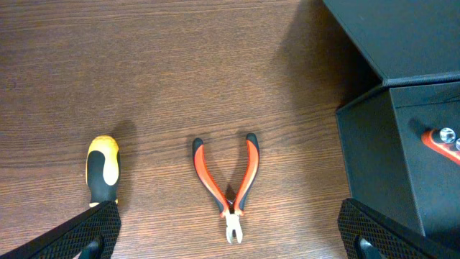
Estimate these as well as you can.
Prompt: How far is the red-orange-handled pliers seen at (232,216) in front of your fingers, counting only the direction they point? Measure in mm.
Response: Approx. 97mm.

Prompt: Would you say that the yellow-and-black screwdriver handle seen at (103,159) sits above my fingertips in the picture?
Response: Yes.

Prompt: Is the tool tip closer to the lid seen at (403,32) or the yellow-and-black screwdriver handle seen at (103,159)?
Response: The yellow-and-black screwdriver handle.

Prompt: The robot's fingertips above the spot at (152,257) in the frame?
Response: Yes.

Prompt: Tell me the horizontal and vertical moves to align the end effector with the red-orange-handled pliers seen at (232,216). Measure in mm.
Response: Right by 2mm, down by 104mm.

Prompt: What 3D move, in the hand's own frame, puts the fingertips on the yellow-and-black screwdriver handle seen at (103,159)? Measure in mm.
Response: Left by 117mm, down by 47mm, forward by 110mm.

